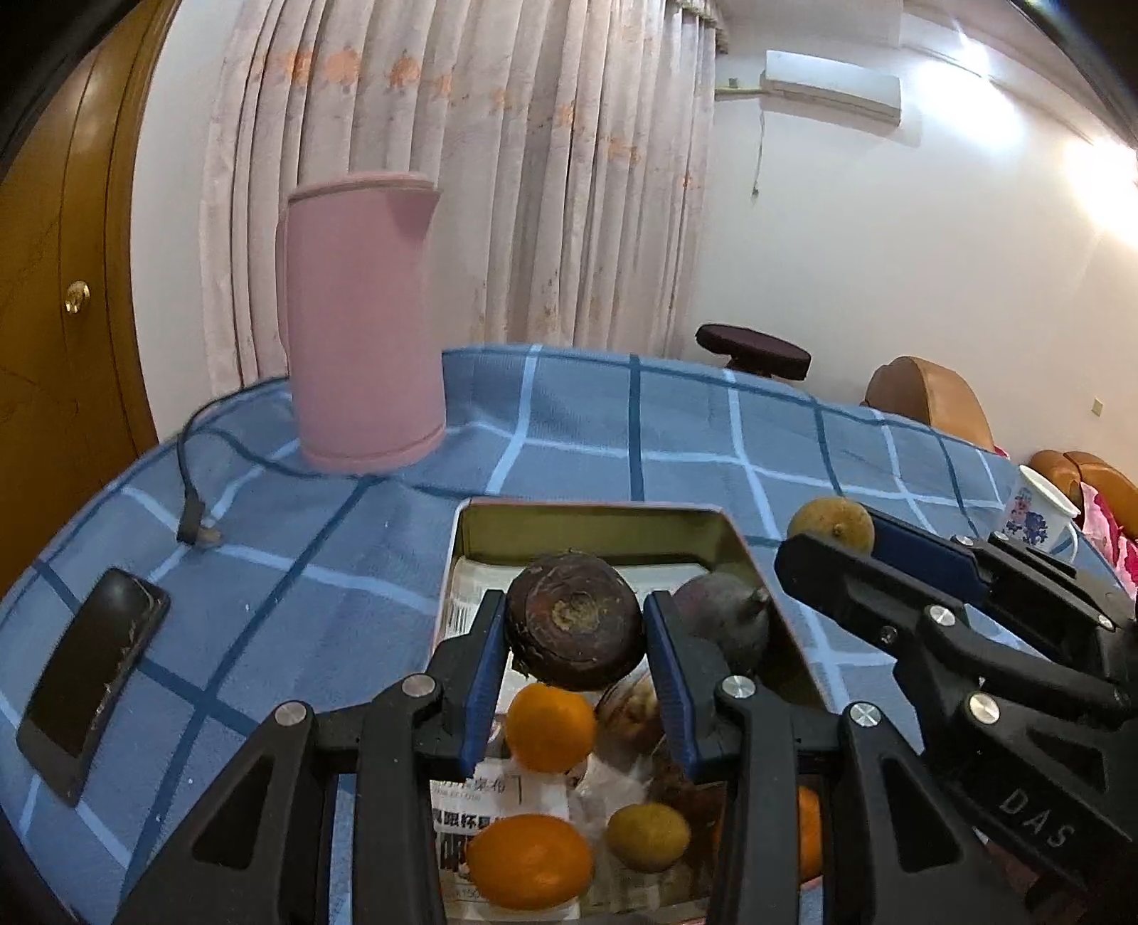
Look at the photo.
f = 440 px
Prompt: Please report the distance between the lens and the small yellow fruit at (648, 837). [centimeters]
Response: ~10.9cm

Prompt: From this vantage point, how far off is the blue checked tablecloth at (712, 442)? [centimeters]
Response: ~39.4cm

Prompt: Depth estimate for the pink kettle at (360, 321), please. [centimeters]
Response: ~26.2cm

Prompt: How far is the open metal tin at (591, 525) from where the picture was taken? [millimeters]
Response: ~237mm

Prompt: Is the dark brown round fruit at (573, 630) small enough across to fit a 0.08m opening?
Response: yes

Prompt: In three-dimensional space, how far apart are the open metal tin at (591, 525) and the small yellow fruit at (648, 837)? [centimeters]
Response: ~16.0cm

